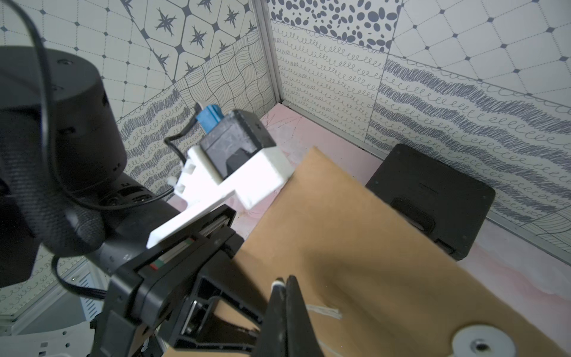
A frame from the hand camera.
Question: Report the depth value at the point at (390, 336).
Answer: 11 cm or so.

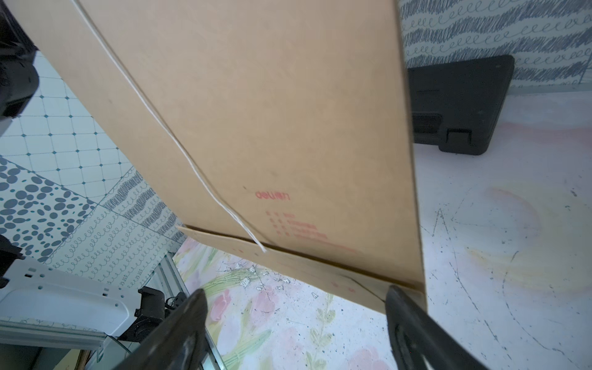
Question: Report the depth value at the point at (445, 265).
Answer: 32 cm or so.

